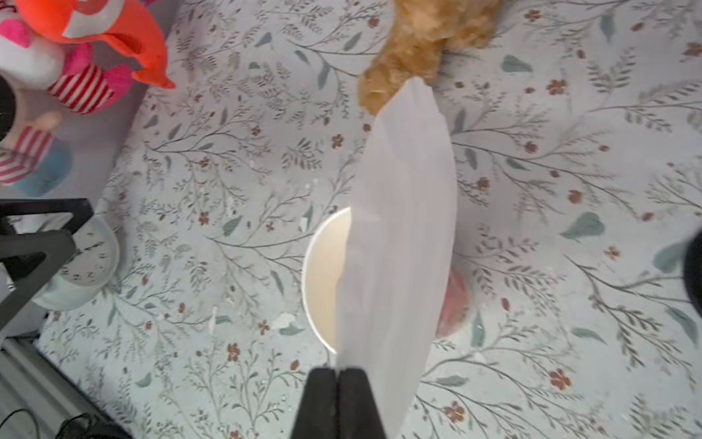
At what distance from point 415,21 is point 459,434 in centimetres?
32.1

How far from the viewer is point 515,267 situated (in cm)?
40.7

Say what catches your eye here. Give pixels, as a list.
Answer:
- leak-proof paper (401, 238)

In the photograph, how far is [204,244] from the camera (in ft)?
1.902

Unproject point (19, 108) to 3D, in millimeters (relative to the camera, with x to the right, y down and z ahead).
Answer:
(-433, -137, 547)

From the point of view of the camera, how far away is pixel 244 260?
54.6 centimetres

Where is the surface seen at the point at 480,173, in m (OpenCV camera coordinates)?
(0.127, -0.045, 0.436)

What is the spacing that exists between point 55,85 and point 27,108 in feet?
0.167

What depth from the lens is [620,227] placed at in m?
0.376

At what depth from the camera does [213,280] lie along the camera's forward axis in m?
0.560

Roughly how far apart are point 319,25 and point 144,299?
16.44 inches

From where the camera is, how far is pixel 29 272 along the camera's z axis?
283 mm

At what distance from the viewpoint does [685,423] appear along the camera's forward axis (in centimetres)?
34.1

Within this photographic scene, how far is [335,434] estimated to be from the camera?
0.270ft

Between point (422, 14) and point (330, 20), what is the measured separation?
0.907ft

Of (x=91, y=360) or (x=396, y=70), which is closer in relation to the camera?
(x=396, y=70)

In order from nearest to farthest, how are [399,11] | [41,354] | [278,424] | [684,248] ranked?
1. [399,11]
2. [684,248]
3. [278,424]
4. [41,354]

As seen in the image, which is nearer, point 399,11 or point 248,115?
point 399,11
